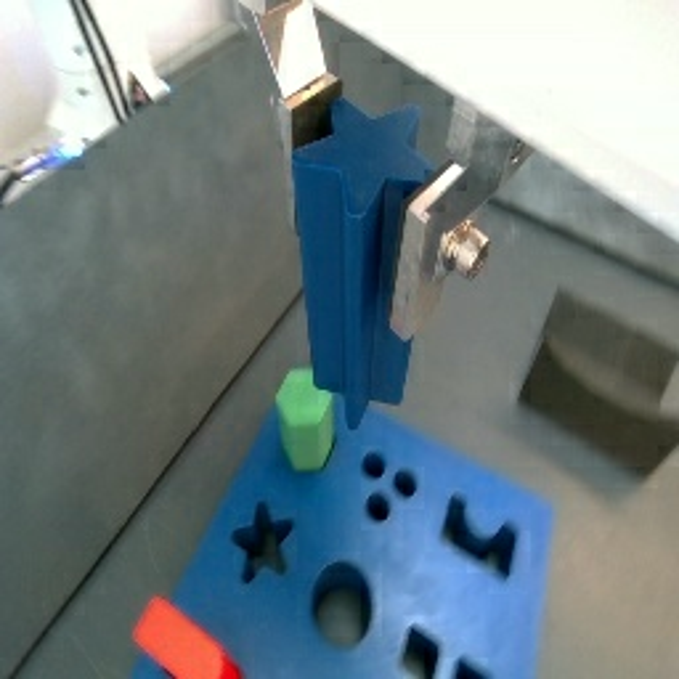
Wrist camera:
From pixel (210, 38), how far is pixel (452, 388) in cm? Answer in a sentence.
They're about 78.7 centimetres apart.
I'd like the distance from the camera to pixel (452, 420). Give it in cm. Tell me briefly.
Roughly 41.0 centimetres from the viewpoint.
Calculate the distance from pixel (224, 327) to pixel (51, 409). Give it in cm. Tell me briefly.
Approximately 15.9 centimetres.
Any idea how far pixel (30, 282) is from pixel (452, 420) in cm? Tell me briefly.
Estimated: 37.8 centimetres.
